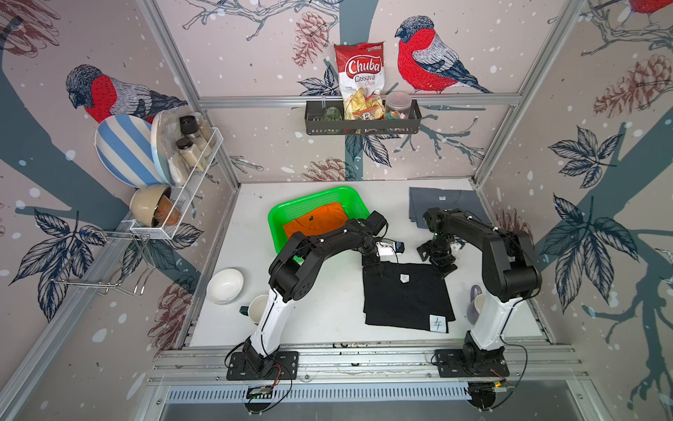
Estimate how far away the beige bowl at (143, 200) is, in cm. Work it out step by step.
Actual size: about 6.8 cm
Edges: (130, 195), (156, 205)
Apparent size = sqrt((156 - 130)^2 + (205 - 195)^2) = 28 px
Focal length: about 250 px
Depth = focal length * actual size / apparent size = 250 * 6.8 / 28 = 60.7 cm
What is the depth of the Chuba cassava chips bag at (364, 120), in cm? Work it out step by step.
Actual size: about 14.6 cm
Edges: (344, 120), (384, 119)
Apparent size = sqrt((384 - 344)^2 + (120 - 119)^2) = 40 px
Depth = focal length * actual size / apparent size = 250 * 14.6 / 40 = 91.2 cm
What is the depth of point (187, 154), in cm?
77.0
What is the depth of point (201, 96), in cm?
93.7
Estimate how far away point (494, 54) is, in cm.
85.6
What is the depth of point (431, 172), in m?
1.28
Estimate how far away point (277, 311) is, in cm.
58.2
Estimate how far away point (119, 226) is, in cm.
62.9
